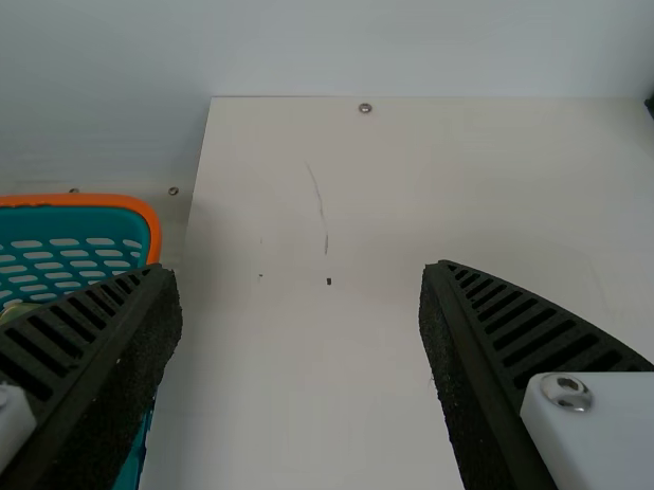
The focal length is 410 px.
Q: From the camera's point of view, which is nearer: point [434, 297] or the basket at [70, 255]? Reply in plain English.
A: Of point [434, 297] and the basket at [70, 255], the one in front from the camera's view is point [434, 297].
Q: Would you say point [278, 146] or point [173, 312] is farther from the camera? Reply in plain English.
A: Depth comparison of point [278, 146] and point [173, 312]: the farther is point [278, 146].
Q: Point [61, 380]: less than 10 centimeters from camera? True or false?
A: True.
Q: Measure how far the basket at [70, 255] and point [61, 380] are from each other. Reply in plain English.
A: The vector from the basket at [70, 255] to point [61, 380] has a length of 36.8 centimeters.
